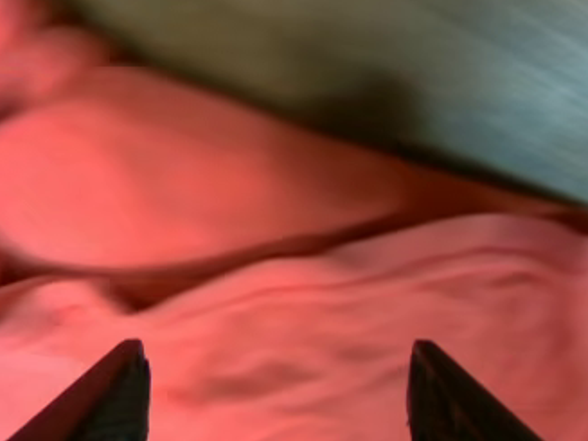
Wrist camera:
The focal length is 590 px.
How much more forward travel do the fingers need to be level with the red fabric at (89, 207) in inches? 2.2 inches
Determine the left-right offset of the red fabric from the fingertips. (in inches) 1.9 inches left
